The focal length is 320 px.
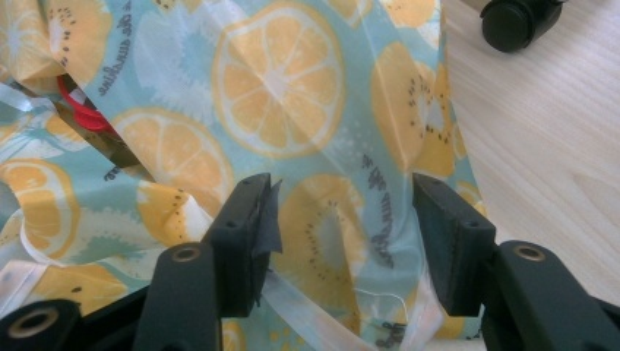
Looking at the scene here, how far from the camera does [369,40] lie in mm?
88

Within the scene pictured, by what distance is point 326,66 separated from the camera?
0.106 m

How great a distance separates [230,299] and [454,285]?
0.051 metres

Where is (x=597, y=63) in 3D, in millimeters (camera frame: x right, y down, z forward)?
(189, -74, 208)

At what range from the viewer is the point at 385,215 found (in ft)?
0.292

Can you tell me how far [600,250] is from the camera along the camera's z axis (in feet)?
0.521

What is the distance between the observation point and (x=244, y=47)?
10.6 cm

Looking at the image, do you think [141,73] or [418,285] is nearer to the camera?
[418,285]

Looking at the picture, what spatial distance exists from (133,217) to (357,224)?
0.066 m

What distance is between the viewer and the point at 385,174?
89mm

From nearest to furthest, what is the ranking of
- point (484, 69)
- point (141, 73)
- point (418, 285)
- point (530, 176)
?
point (418, 285) < point (141, 73) < point (530, 176) < point (484, 69)

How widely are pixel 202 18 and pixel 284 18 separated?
0.028 metres

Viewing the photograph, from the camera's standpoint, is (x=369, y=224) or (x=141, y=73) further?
(x=141, y=73)

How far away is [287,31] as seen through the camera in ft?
0.347

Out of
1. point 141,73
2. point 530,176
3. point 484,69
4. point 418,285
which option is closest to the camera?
point 418,285

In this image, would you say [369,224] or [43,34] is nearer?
[369,224]

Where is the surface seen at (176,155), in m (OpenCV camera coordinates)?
(-0.041, -0.006, 0.097)

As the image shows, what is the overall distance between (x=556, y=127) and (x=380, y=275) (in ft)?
0.563

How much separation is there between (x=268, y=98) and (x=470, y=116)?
146 millimetres

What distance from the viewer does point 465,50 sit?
8.61 inches

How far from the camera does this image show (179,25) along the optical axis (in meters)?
0.110

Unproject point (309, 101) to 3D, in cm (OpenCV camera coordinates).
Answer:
(0.0, -2.5, 10.6)
